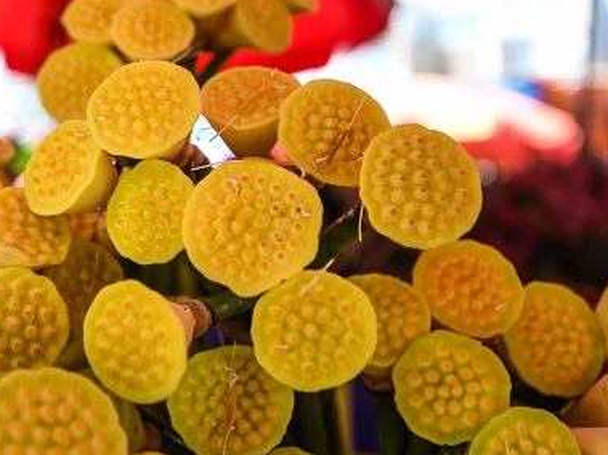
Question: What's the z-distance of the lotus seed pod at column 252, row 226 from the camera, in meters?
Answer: Looks like 0.748 meters.

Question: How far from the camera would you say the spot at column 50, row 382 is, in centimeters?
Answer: Roughly 67.2 centimeters.

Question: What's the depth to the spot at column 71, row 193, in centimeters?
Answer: The camera is 79.5 centimeters from the spot at column 71, row 193.

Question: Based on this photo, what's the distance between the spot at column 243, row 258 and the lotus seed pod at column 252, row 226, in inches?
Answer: It comes to 0.8 inches.

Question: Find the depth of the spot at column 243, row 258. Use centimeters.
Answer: The depth is 74.4 centimeters.

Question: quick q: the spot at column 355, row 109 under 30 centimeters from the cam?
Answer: no

